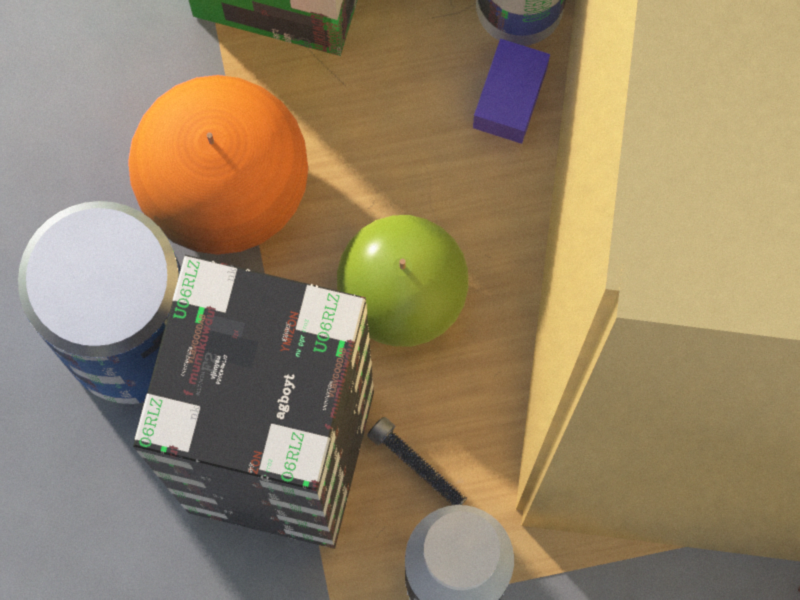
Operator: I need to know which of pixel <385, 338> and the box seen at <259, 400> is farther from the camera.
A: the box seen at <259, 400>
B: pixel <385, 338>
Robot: B
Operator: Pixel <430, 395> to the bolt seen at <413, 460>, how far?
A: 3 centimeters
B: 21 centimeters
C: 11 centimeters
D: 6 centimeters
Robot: A
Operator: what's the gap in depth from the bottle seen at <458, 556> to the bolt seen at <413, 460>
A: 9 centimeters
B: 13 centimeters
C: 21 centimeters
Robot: B
